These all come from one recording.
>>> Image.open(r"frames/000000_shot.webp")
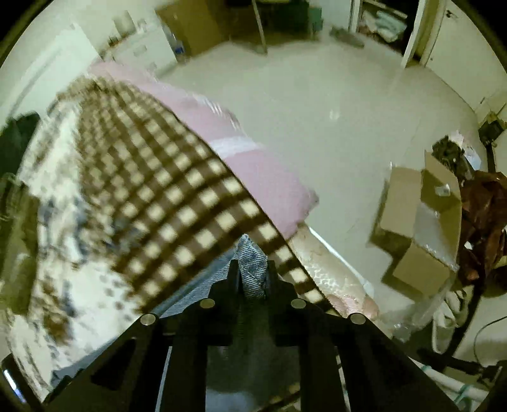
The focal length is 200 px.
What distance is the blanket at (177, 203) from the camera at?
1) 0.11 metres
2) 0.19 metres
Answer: 2
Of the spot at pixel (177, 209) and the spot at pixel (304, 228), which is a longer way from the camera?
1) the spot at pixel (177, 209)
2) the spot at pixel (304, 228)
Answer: 2
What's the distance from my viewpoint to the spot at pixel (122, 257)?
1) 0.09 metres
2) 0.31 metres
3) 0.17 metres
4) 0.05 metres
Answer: 3
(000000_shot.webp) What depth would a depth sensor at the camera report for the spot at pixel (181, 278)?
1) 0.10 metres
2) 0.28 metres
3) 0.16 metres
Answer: 3
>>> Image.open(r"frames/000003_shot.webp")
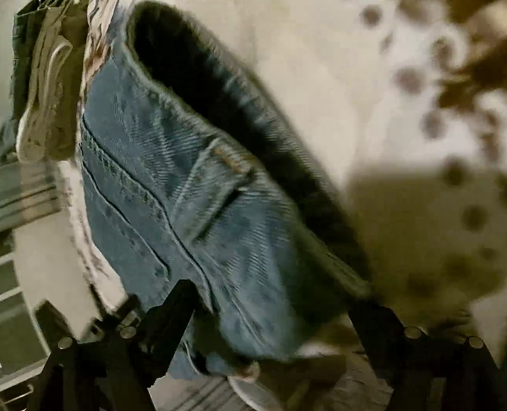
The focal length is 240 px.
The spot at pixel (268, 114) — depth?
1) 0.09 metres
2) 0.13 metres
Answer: 2
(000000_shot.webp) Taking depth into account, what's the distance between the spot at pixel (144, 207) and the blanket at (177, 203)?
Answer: 0.04 metres
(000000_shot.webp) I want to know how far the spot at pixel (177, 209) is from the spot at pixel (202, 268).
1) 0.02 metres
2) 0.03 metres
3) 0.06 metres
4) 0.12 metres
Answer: 3
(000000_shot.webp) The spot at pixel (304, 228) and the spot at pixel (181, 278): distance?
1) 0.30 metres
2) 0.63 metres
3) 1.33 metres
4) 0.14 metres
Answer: 4
